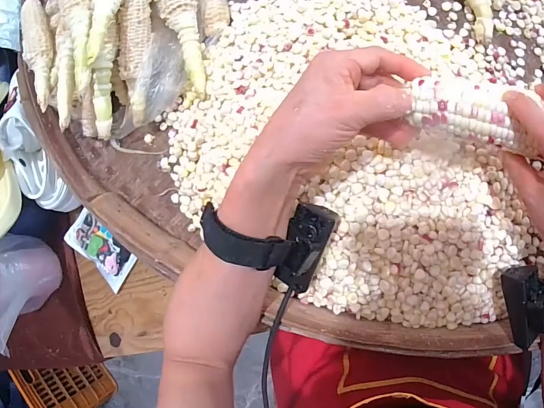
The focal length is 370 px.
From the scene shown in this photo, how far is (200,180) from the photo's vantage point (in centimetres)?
37.4

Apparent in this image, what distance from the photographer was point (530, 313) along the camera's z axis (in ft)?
0.767

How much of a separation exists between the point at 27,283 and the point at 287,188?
0.363 meters

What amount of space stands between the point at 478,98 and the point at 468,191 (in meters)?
0.117

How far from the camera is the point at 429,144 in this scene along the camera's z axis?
11.77 inches

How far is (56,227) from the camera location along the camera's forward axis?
0.506 meters

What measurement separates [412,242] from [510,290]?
99mm

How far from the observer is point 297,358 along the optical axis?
0.425 m

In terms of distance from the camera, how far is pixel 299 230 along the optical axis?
0.277 metres

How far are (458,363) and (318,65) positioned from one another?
0.377 m

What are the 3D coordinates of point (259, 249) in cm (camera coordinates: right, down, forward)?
(-0.9, 3.1, 25.1)

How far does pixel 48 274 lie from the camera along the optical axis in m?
0.437

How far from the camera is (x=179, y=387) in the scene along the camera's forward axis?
0.246 metres

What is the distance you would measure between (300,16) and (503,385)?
49.8 centimetres

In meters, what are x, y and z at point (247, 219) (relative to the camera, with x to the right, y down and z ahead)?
(-0.016, 0.010, 0.243)

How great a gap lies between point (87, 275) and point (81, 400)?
31.51 inches

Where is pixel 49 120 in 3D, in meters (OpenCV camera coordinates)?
(-0.268, -0.106, 0.373)

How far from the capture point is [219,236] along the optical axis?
25.0 cm
